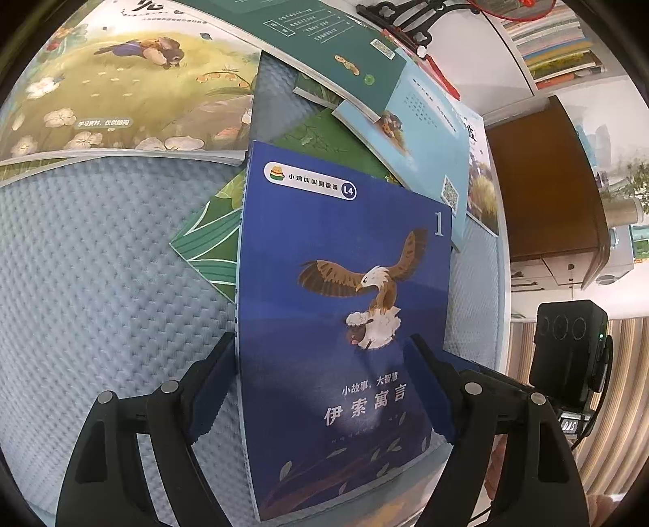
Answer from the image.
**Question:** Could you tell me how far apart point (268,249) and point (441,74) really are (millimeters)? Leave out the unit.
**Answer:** 496

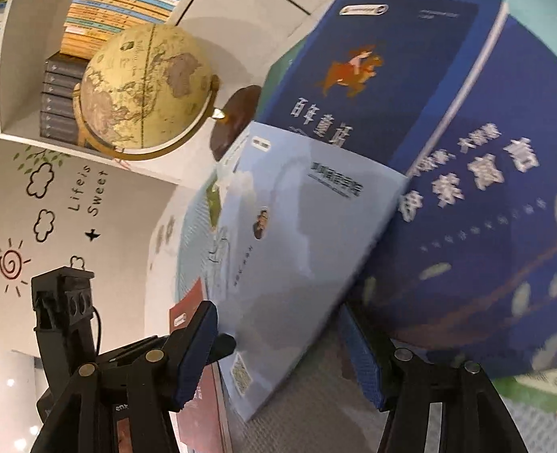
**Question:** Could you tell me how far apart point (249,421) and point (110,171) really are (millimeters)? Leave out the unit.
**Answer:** 2080

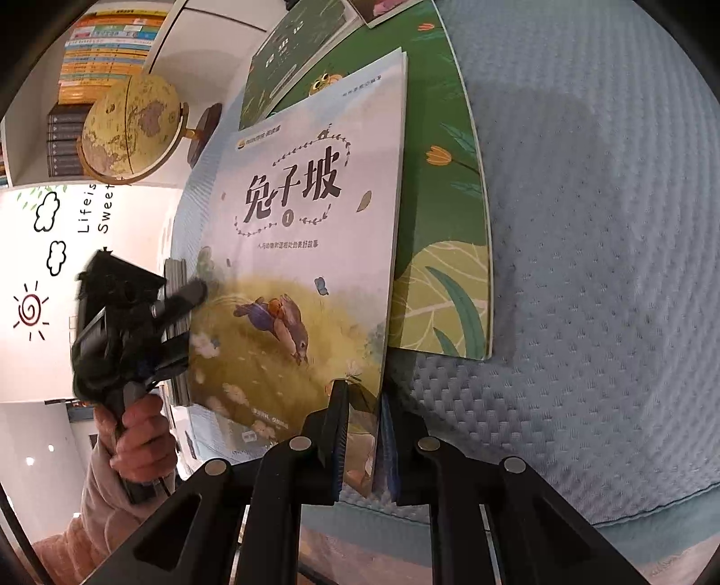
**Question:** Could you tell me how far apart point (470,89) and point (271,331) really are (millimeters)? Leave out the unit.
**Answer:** 162

